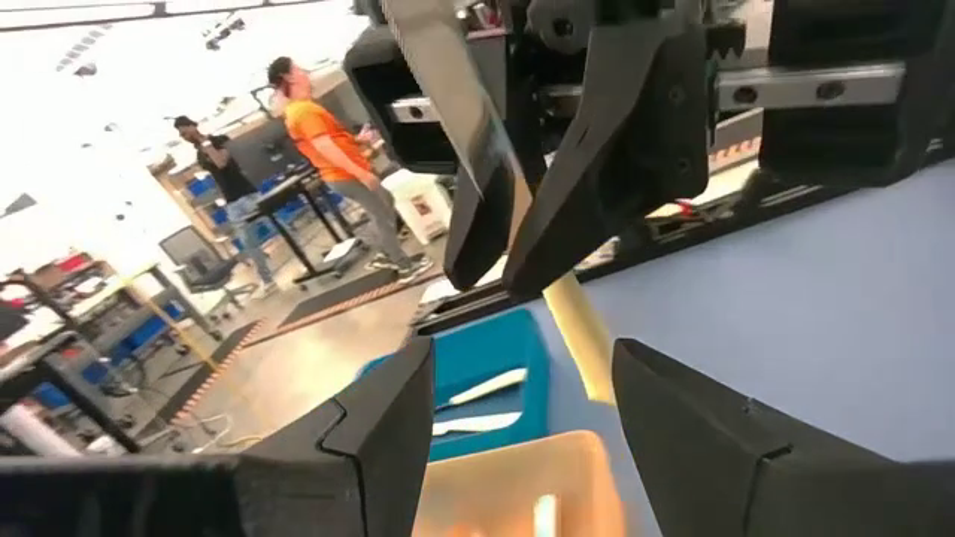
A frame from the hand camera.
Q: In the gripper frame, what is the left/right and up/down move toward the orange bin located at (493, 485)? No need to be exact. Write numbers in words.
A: left: zero centimetres / down: twenty-five centimetres
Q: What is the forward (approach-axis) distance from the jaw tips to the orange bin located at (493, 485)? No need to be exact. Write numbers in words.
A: twenty-two centimetres
